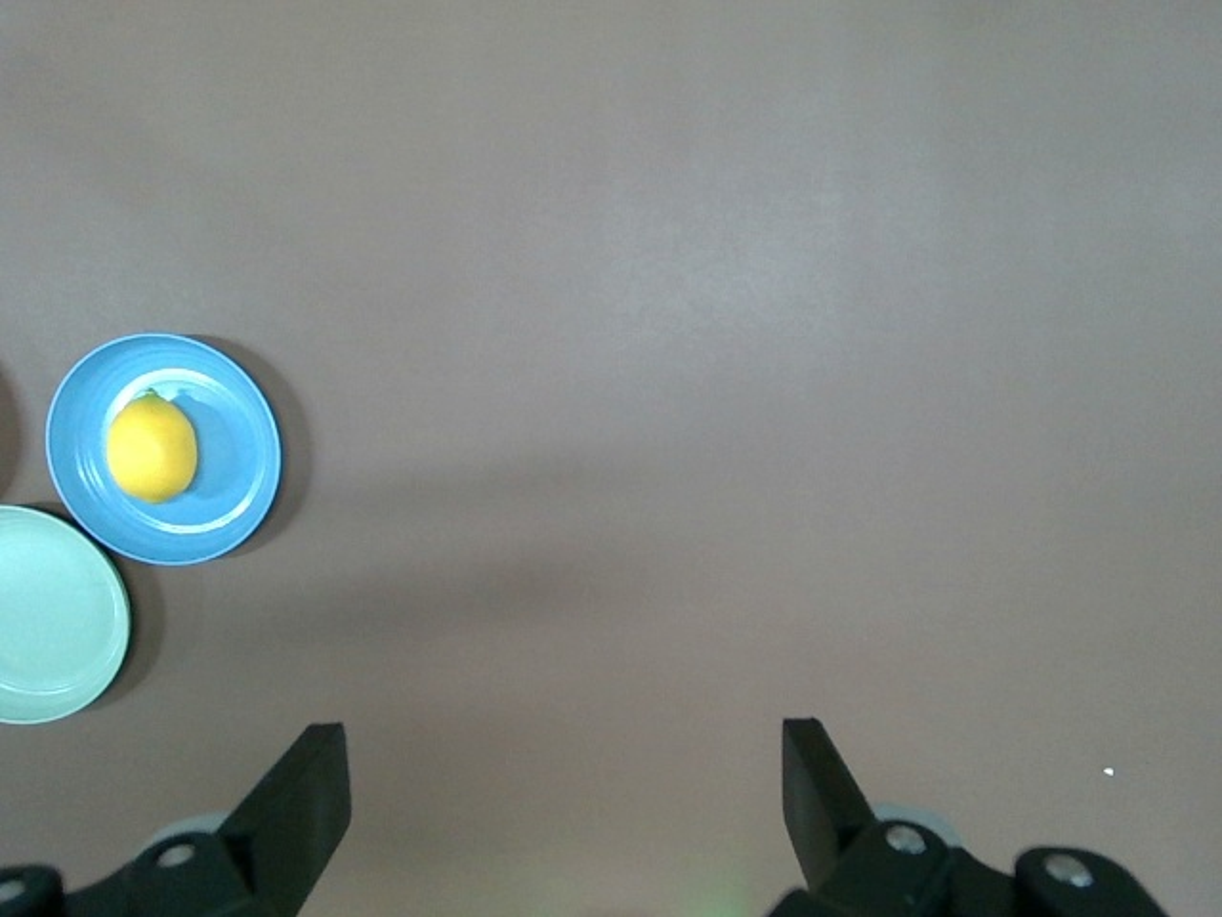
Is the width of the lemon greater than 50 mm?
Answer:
Yes.
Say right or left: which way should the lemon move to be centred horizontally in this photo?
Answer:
Right.
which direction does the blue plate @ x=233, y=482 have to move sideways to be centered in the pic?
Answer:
Right.
